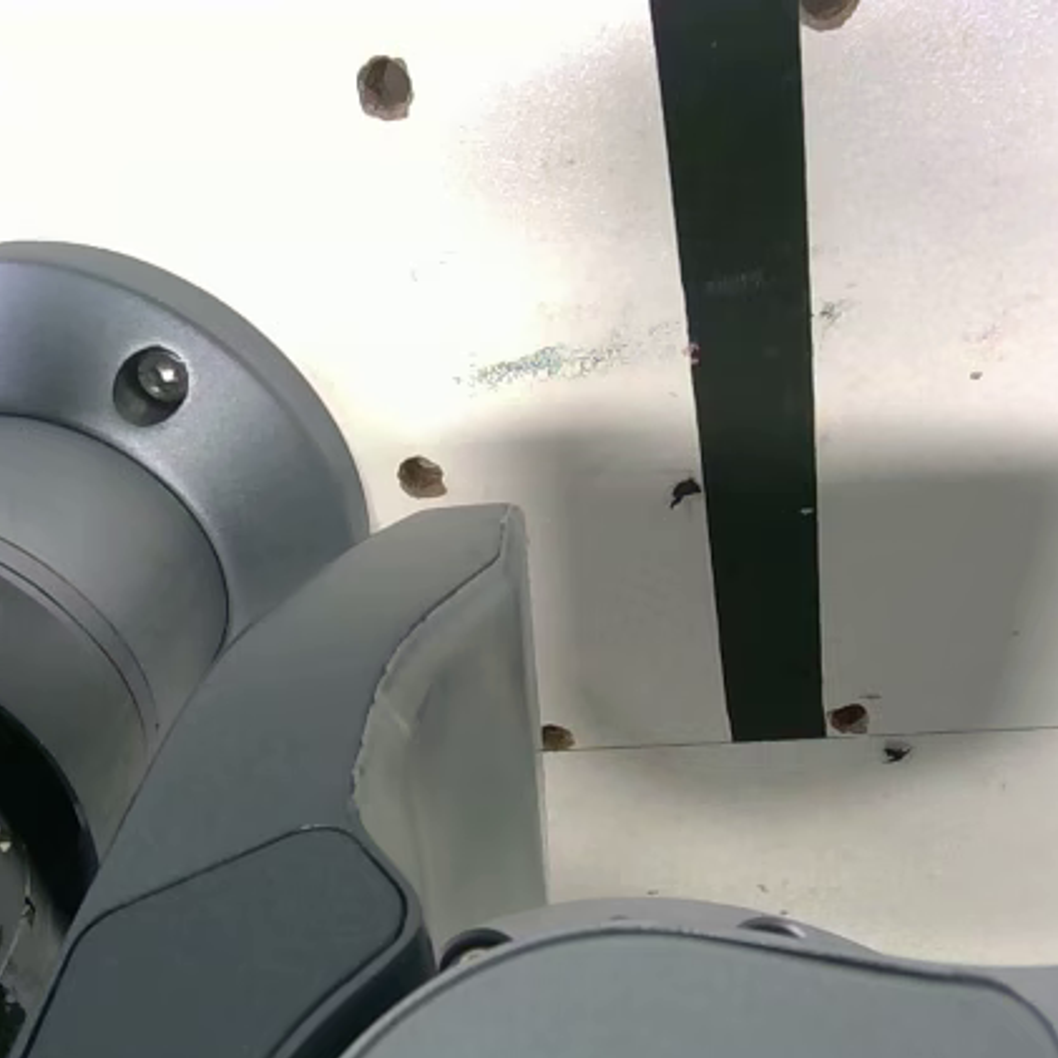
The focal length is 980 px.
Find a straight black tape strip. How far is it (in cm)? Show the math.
Pixel: (752, 378)
Edge pixels: (691, 371), (814, 366)
Size in the image = √((814 − 691)² + (371 − 366)²) = 123 px
Real size ≈ 2.0 cm
Depth = focal length × real size / size in the image = 980 × 2.0 / 123 = 15.9 cm
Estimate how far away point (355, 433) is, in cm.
18.3
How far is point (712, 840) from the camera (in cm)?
23.7
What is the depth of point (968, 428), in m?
0.168
